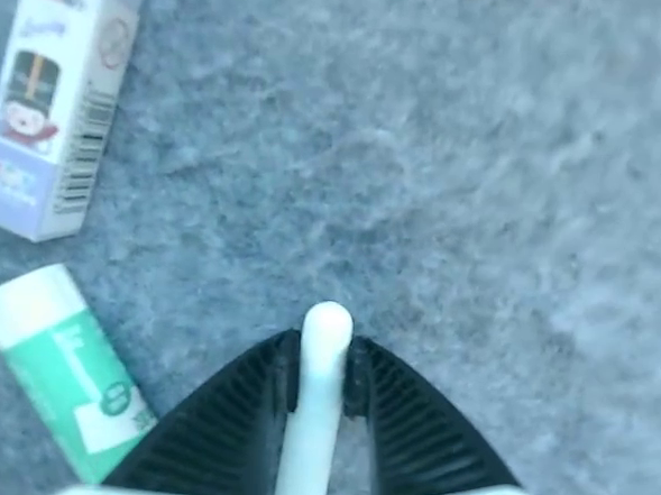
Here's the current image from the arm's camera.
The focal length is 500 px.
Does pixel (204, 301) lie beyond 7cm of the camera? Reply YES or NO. YES.
